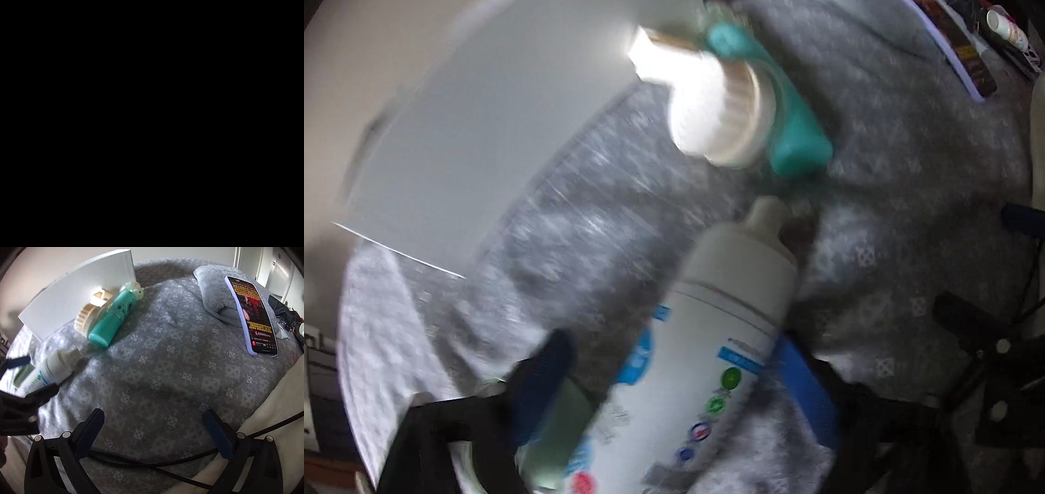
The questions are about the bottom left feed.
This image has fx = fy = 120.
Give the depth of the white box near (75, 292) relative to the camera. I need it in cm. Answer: Roughly 17.7 centimeters.
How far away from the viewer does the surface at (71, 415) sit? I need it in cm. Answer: Roughly 14.8 centimeters.
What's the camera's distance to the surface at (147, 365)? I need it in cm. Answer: Roughly 17.0 centimeters.
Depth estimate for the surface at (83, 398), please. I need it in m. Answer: Roughly 0.159 meters.
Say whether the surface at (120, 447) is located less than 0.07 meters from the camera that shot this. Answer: No.
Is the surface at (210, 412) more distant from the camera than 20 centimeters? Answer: No.
